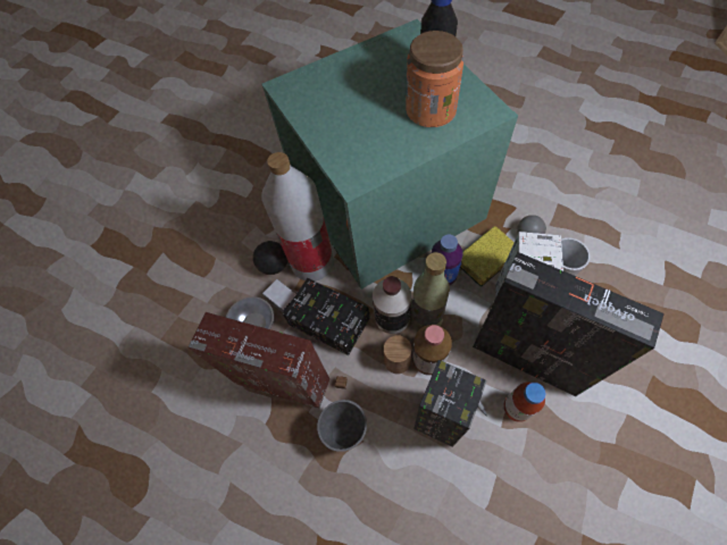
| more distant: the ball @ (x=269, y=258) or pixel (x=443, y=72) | The ball @ (x=269, y=258) |
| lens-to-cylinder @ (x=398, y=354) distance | 76.7 centimetres |
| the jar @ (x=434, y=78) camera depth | 62.3 centimetres |
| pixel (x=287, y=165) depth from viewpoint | 67.3 centimetres |
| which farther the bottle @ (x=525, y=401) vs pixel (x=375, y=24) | Pixel (x=375, y=24) |
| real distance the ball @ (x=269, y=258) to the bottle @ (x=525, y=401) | 52.2 centimetres |
